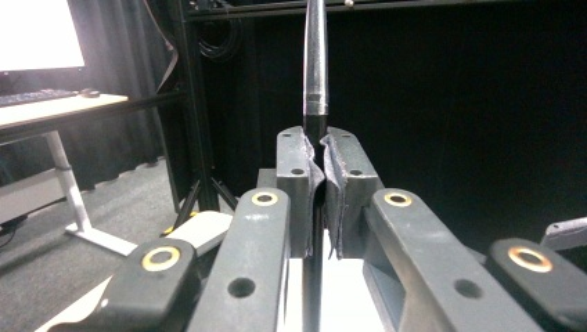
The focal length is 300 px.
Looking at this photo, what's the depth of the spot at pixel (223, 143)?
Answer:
141.3 cm
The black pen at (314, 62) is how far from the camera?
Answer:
10.9 cm
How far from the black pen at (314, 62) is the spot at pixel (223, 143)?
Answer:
134.8 cm
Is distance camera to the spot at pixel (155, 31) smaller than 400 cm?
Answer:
Yes
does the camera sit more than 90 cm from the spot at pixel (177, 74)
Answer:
Yes
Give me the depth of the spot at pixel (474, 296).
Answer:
5.1 cm
